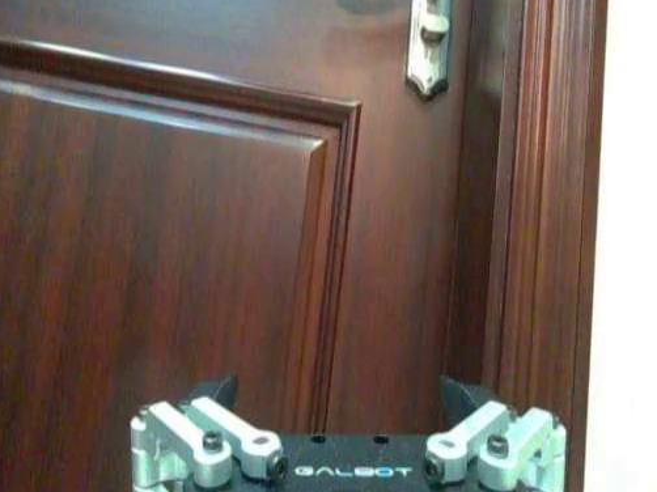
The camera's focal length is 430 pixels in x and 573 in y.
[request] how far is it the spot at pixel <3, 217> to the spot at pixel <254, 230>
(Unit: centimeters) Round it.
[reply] 27 cm
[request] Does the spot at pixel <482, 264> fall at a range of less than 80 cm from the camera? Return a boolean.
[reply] true
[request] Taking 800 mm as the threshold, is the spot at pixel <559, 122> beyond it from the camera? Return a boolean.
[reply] false
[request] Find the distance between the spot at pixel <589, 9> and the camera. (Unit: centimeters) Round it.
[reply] 36 cm
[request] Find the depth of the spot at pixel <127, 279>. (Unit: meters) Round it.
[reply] 0.44 m
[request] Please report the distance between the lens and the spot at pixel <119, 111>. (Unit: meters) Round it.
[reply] 0.45 m
